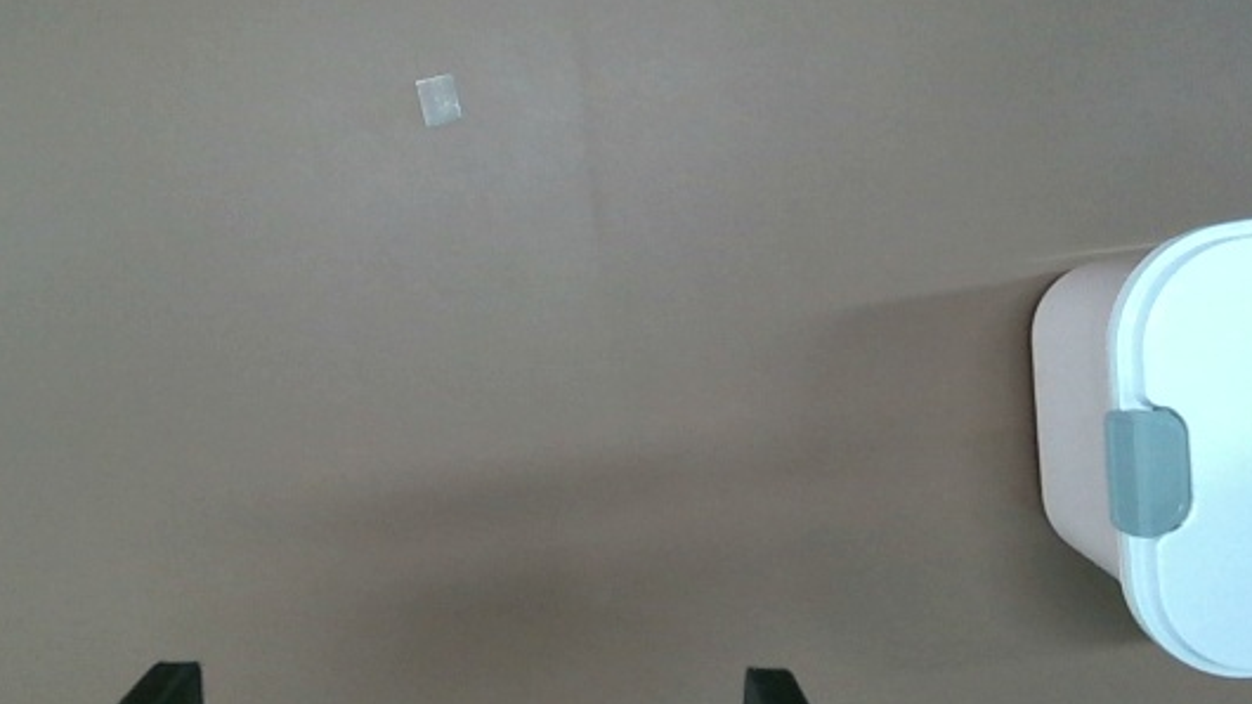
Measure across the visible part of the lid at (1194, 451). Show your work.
Actual size ≈ 22.5 cm
Endpoints: (1194, 232), (1194, 665)
Size in pixels = 665 - 232 = 433 px
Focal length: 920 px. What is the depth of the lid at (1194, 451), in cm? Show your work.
Depth = focal length * actual size / size in pixels = 920 * 22.5 / 433 = 47.8 cm
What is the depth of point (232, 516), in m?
0.611
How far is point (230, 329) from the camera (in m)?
0.597
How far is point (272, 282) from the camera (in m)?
0.593
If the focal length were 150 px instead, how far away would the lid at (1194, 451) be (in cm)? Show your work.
Depth = focal length * actual size / size in pixels = 150 * 22.5 / 433 = 7.8 cm
